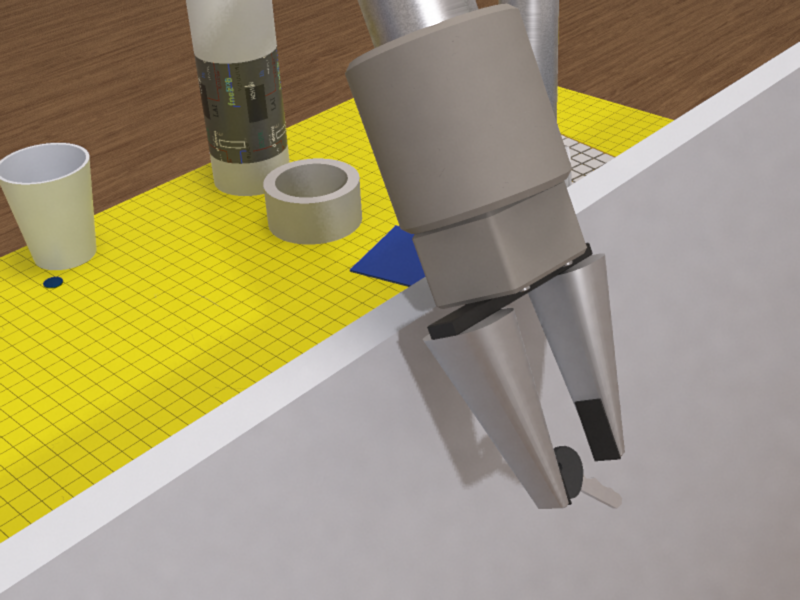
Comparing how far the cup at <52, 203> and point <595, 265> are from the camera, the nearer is point <595, 265>.
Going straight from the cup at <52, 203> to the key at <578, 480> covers 72.1 centimeters.
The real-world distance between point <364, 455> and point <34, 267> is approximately 70.8 centimeters.
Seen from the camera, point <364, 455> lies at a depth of 47.4 centimeters.
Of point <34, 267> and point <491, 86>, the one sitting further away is point <34, 267>.
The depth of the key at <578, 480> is 45.2 centimeters.
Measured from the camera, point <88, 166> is 104.4 centimeters away.
